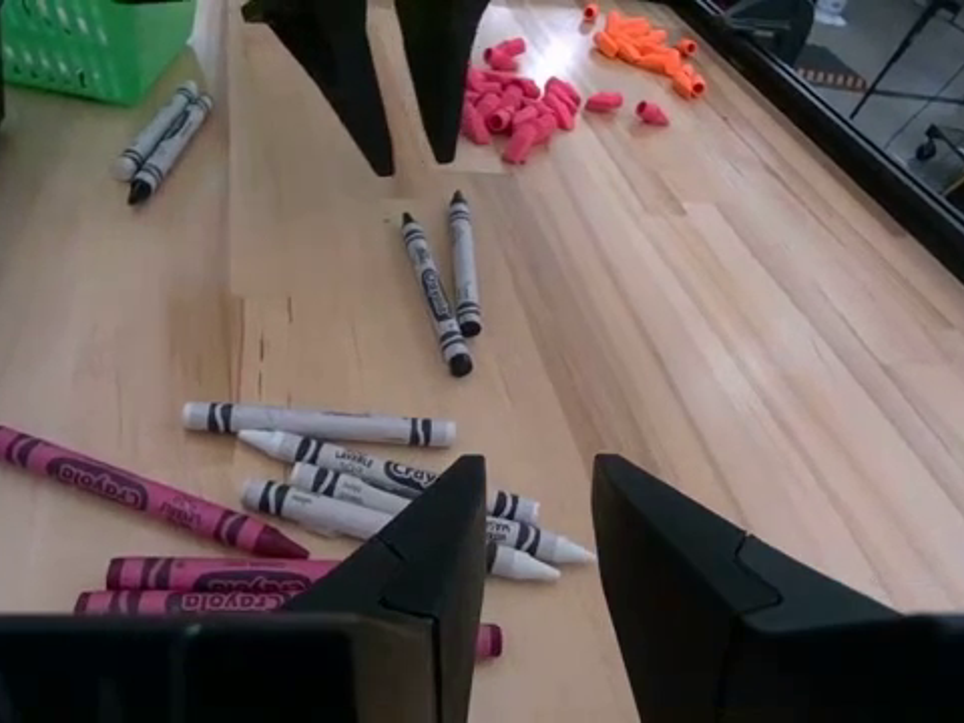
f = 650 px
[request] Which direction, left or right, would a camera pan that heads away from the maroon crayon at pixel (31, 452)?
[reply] right
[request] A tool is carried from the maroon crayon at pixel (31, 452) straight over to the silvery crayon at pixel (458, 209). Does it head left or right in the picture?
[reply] right
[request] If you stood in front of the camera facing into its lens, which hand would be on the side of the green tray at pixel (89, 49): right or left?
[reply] right
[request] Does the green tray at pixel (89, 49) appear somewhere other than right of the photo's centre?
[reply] yes
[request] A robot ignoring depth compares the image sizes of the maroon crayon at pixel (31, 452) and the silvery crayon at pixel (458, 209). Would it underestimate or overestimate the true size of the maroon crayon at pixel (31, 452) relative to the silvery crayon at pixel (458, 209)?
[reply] overestimate
